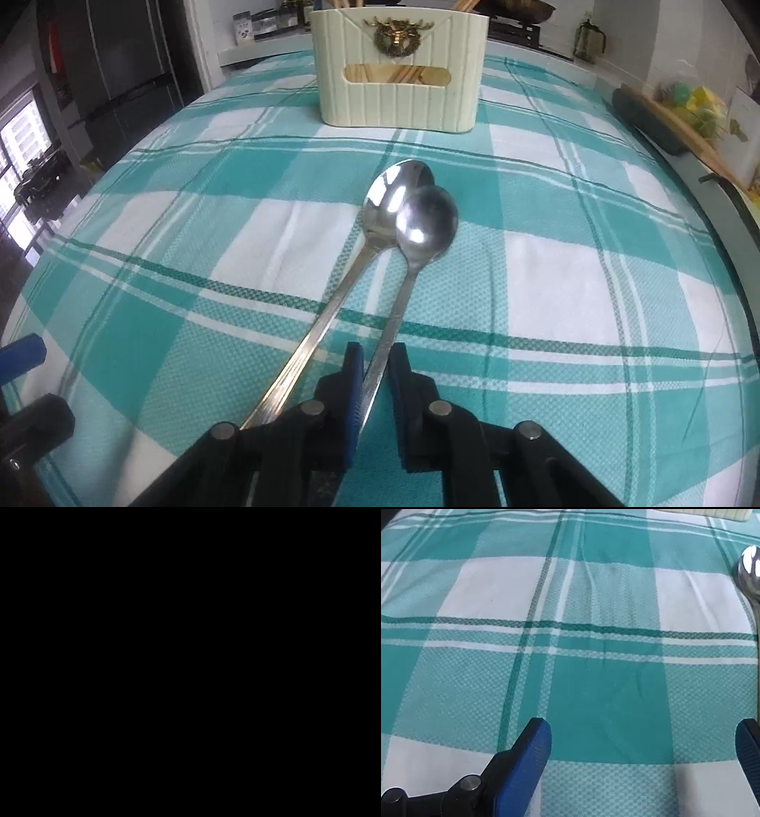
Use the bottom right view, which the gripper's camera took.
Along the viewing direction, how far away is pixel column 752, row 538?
28.2 centimeters.
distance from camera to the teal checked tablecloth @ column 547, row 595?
22.3 centimeters.
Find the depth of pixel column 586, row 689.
17.7 centimeters.
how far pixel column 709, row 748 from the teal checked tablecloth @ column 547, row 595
15.7 centimeters.
